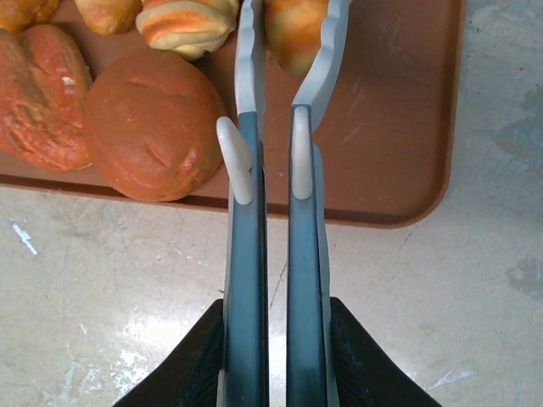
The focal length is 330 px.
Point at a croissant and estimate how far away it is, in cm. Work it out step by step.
Pixel: (187, 27)
Opposite edges: (139, 30), (232, 30)
Size in pixels = 232 - 139 = 93 px
Real size ≈ 6.1 cm
Distance = focal length * real size / size in pixels = 330 * 6.1 / 93 = 21.6 cm
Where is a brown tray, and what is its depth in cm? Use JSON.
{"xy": [383, 136], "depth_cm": 20.9}
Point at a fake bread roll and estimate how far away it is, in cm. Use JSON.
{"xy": [108, 17], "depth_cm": 22.1}
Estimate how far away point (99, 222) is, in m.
0.248
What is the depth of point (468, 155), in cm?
20.3
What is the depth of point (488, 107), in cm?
20.2
